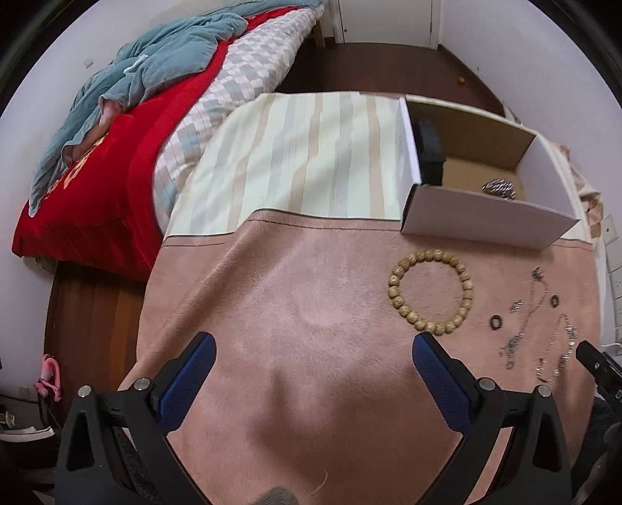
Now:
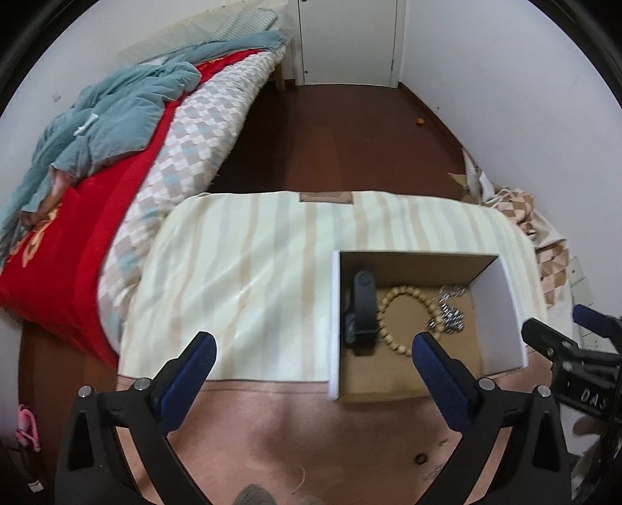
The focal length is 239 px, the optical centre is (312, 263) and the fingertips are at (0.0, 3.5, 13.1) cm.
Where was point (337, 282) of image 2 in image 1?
[408, 121]
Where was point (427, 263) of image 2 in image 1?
[479, 133]
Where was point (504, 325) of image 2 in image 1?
[552, 191]
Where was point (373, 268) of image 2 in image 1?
[433, 120]
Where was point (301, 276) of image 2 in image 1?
[368, 135]
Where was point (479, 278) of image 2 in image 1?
[524, 158]
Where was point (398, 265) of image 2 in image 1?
[455, 128]
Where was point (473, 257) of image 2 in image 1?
[517, 130]
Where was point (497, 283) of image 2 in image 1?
[540, 157]
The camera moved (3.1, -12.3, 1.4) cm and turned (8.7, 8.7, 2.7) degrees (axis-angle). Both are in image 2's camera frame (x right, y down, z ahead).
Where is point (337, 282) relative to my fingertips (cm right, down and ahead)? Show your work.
Same point in image 1: (408, 121)
Lens distortion: too large to triangulate
Depth: about 18.3 cm
Right of the camera = (x - centre x) * depth / focal length = (337 - 312) * 18.3 / 239 = 1.9 cm
Down from the camera = (y - centre y) * depth / focal length = (282 - 263) * 18.3 / 239 = 1.5 cm
From the fingertips = (right, down, depth) - fingertips = (1.9, 1.5, 18.3) - (0.0, 3.5, 13.1) = (1.9, -2.0, 5.2) cm
Between the fingers? no
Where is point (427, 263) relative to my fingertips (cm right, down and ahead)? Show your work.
Same point in image 1: (479, 133)
Lens distortion: too large to triangulate
Depth: about 20.9 cm
Right of the camera: about 10.9 cm
Down from the camera: about 0.0 cm
From the fingertips = (right, down, depth) - fingertips = (10.9, 0.0, 20.9) - (0.0, 3.5, 13.1) = (10.9, -3.5, 7.8) cm
Between the fingers? no
